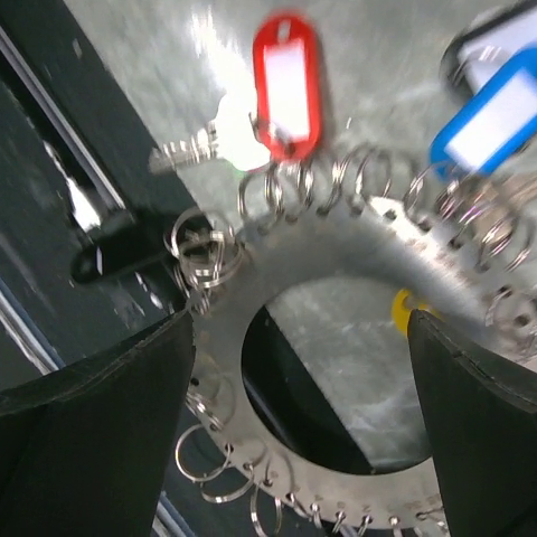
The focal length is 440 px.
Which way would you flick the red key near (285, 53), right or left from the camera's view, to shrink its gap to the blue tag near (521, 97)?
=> Right
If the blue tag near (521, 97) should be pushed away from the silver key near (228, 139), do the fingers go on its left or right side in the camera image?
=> Left
